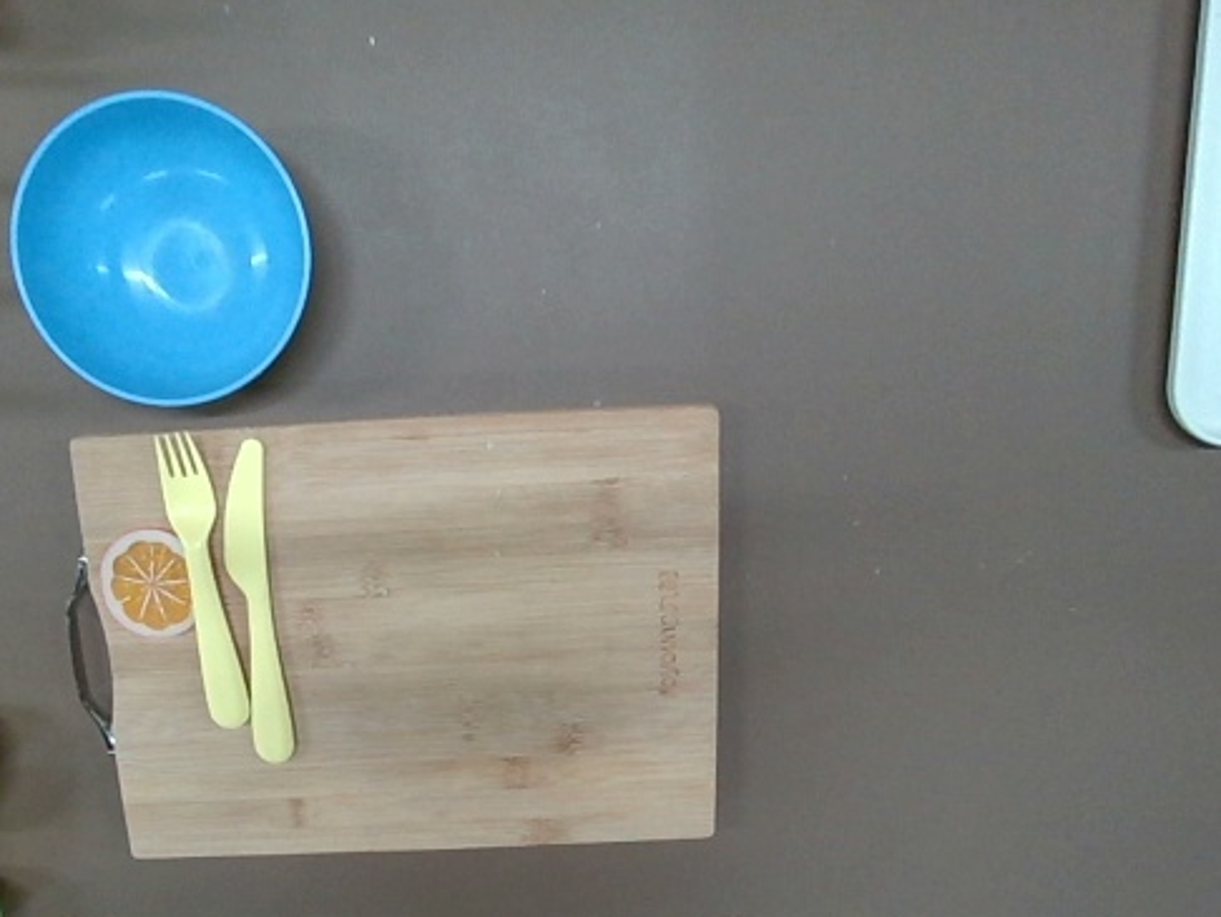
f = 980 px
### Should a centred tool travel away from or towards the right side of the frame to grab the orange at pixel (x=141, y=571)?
Away from.

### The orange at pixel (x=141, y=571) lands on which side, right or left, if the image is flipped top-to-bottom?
Left.

